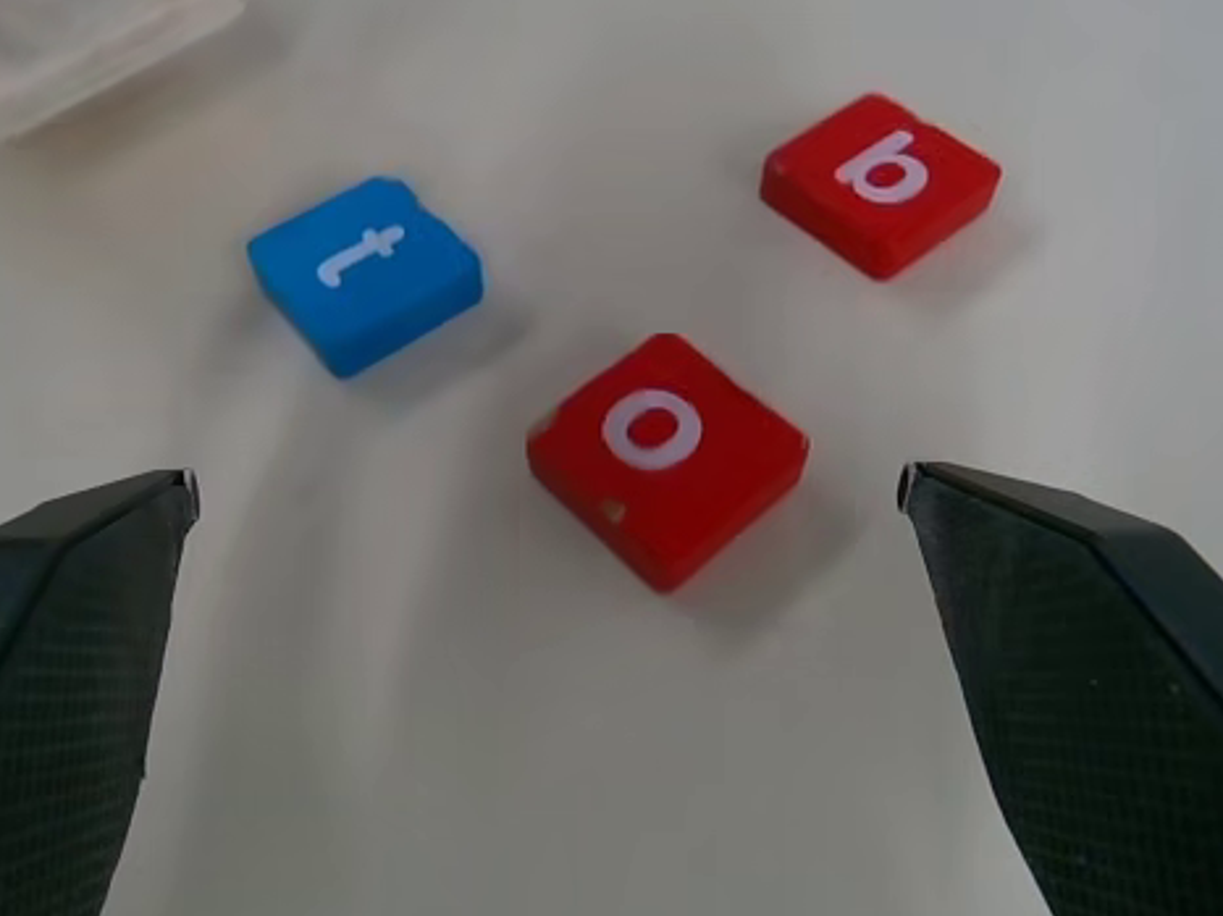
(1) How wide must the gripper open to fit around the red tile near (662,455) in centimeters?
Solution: 3.3cm.
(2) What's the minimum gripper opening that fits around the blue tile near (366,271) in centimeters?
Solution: 3.3cm.
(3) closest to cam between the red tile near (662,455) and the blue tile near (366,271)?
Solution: The red tile.
